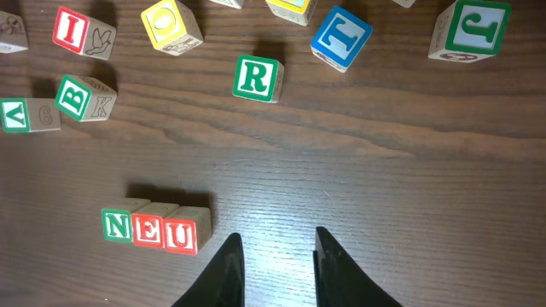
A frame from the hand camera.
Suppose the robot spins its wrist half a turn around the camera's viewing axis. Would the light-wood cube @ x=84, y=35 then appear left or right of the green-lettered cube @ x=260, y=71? right
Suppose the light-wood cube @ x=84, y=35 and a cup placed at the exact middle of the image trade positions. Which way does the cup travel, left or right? left
